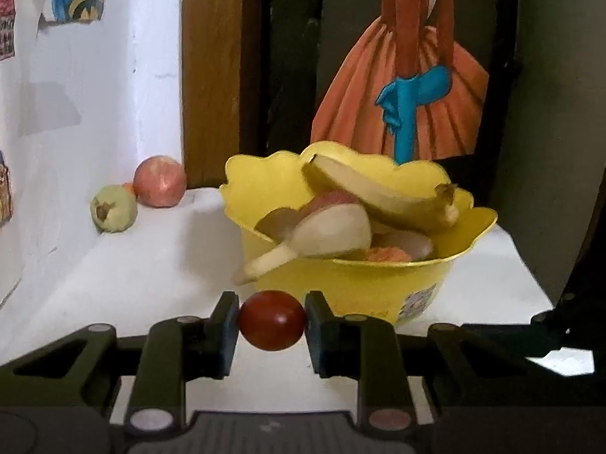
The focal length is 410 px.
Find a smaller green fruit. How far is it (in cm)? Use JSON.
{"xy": [113, 208], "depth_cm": 42.0}
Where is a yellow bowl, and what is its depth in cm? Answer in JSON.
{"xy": [355, 284], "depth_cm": 24.2}
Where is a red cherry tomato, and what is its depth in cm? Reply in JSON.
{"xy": [270, 321], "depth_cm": 13.2}
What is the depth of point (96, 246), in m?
0.41
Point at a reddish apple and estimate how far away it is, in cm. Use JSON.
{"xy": [159, 181], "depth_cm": 47.8}
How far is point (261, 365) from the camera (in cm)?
27.8
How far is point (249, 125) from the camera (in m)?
0.64
